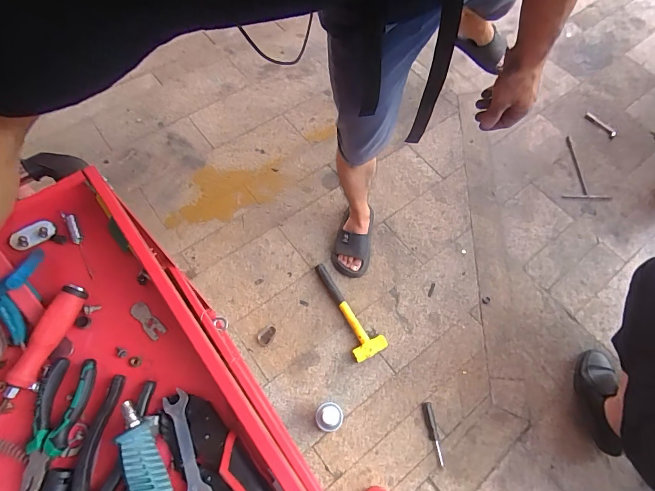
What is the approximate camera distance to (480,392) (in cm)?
104.9

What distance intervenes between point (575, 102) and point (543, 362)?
1.016 meters

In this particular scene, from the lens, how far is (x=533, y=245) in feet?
4.043

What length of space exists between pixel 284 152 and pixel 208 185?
29.2 centimetres

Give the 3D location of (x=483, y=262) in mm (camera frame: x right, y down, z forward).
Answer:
(489, 52, 1204)

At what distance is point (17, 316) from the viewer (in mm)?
428

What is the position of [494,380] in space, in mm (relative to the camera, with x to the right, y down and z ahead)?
(462, 374, 1062)

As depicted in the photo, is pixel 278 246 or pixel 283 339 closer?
pixel 283 339

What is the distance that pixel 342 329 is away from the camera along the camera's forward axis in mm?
1104

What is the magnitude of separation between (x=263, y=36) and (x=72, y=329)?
144.9cm

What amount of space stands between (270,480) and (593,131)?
5.202 ft

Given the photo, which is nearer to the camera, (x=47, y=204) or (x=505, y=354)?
(x=47, y=204)

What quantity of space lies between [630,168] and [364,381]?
3.820 ft

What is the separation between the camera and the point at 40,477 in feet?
1.223

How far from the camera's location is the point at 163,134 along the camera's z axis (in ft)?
4.471

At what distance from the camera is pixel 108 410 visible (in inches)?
15.80

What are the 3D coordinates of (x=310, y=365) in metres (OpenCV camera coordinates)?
(-0.047, 0.334, 1.064)

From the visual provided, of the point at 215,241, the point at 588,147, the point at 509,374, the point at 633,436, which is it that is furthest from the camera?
the point at 588,147

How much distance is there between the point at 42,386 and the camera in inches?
16.32

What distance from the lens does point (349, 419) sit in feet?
3.296

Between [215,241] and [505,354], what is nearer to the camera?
[505,354]

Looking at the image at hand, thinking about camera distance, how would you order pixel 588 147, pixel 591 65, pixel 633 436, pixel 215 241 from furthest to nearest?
pixel 591 65 > pixel 588 147 > pixel 215 241 > pixel 633 436

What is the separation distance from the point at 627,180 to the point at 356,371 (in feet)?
3.838
